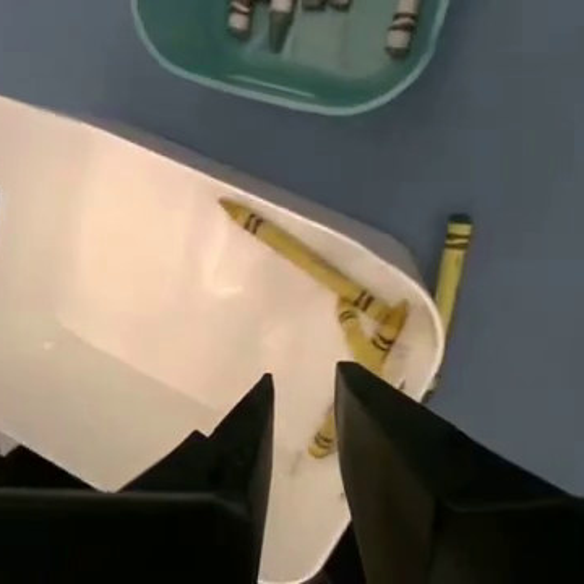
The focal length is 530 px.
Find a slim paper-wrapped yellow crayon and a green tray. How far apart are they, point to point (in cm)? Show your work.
Slim paper-wrapped yellow crayon: at (257, 226), depth: about 24.2 cm
Green tray: at (331, 75), depth: about 21.3 cm
Difference across the image: about 6.5 cm
Depth difference = 24.2 - 21.3 = 2.9 cm
Straight-line distance = sqrt(difference across the image^2 + depth difference^2) = sqrt(6.5^2 + 2.9^2) = 7.1 cm
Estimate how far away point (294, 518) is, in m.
0.218
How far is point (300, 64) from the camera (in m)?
0.216
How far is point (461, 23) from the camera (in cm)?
20.0
